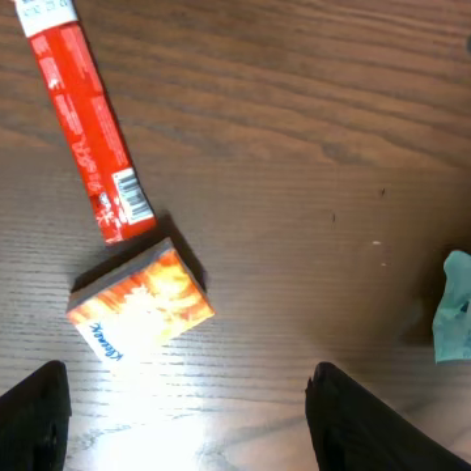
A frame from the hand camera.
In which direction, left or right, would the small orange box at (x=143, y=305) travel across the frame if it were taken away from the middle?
Left

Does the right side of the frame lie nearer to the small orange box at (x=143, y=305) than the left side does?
No

